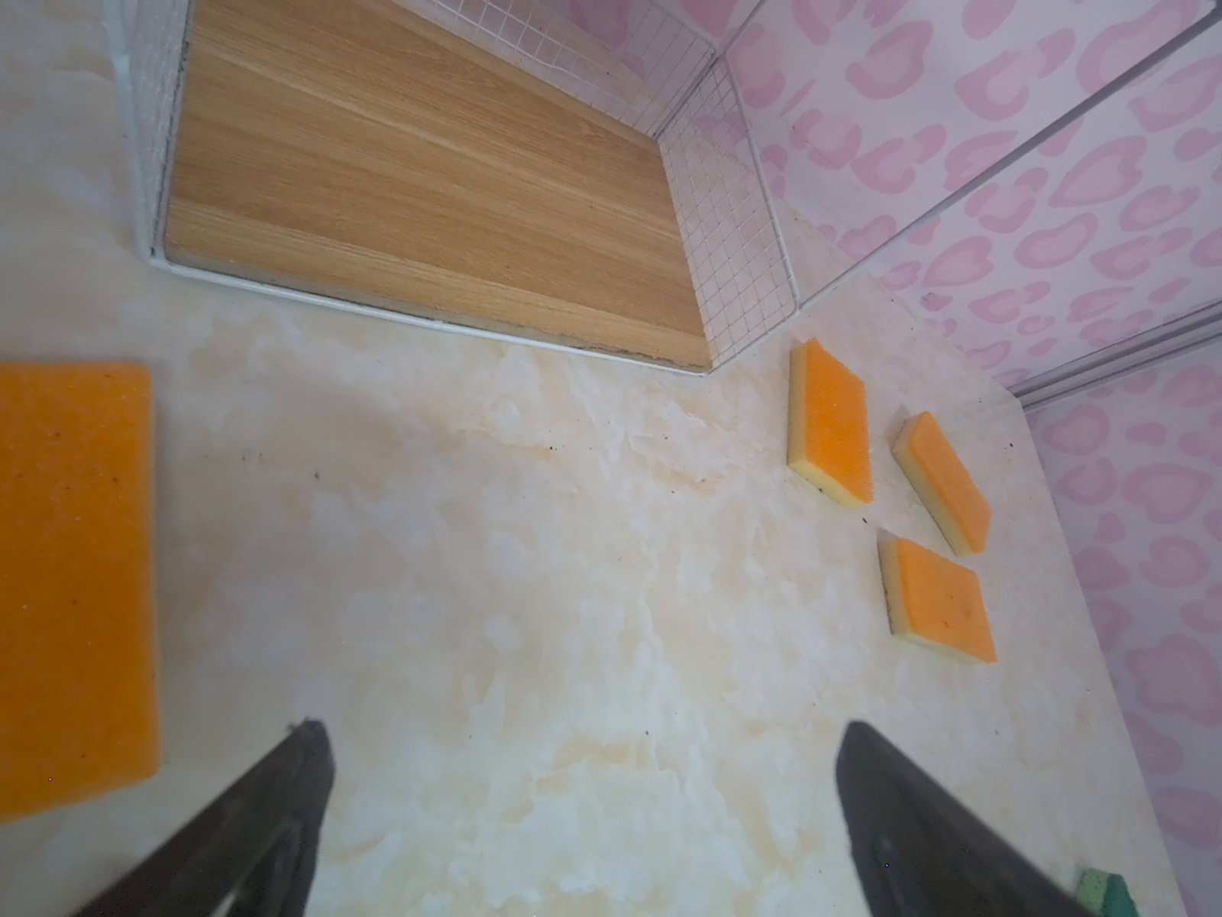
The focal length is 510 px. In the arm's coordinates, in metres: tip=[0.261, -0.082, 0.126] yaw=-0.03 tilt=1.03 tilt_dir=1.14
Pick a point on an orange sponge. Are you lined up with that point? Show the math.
Orange sponge: pixel (11, 632)
Spot straight below the gripper: (392, 738)
Offset right in the image ≈ -0.106 m
Offset up in the image ≈ 0.026 m
Image right, in the arm's axes = (cos(yaw), sin(yaw)) = (cos(-0.03), sin(-0.03)) = (1.000, -0.030)
Image up, in the arm's axes = (-sin(yaw), cos(yaw)) = (0.030, 1.000)
Move = offset right · image right + offset up · image up = -0.106 · (1.000, -0.030) + 0.026 · (0.030, 1.000) = (-0.105, 0.029) m
Goal = tip + move = (0.261, -0.082) + (-0.105, 0.029) = (0.156, -0.053) m
Distance to move = √((-0.105)² + 0.029²) = 0.109 m
Lined up (within 0.02 m)? 0.109 ≥ 0.02, so no
